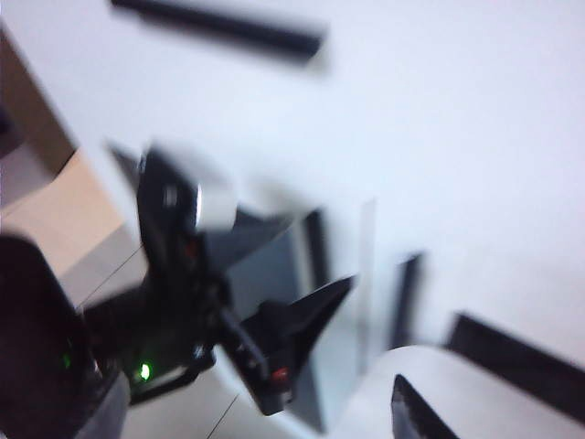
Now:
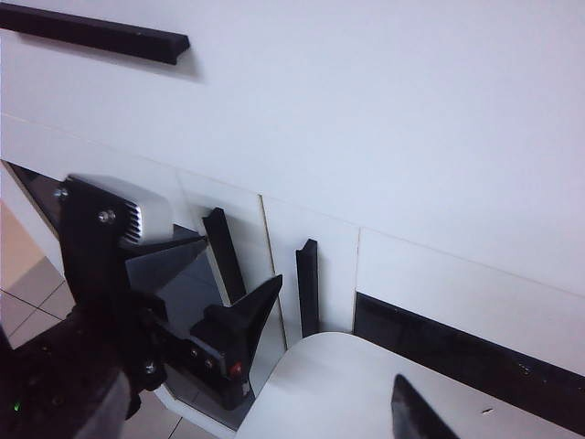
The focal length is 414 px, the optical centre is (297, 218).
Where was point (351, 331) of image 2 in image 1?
[445, 346]
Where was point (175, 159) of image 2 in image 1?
[282, 160]
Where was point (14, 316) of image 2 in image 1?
[93, 278]
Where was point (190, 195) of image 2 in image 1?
[290, 195]
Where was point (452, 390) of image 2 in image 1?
[553, 422]
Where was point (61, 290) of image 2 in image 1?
[136, 257]
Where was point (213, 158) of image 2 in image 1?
[323, 163]
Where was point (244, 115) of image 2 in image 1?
[367, 126]
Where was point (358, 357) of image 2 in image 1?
[451, 375]
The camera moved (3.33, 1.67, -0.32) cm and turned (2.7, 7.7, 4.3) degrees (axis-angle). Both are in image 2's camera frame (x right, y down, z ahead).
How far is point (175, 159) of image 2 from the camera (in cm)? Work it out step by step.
Same point in image 1: (282, 160)
Lens distortion: small
With the camera's turn undone = (282, 160) rotated by (-2.7, -7.7, -4.3) degrees = (222, 182)
Shift in x = 222 - 175 = 47 px
Pixels from centre = 222 - 297 = -75 px
Depth = (focal length * move right - pixels from centre * move ahead) / shift = (414 * 3.33 - (-75) * (-0.32)) / 47 = (1378.62 - 24) / 47 = 1354.62 / 47 = 28.8 cm
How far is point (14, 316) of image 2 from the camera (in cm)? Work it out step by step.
Same point in image 1: (93, 278)
Lens distortion: small
With the camera's turn undone = (93, 278) rotated by (-2.7, -7.7, -4.3) degrees = (23, 323)
Shift in x = 23 - 14 = 9 px, too small to triangulate
Estimated depth ≈ 128.7 cm
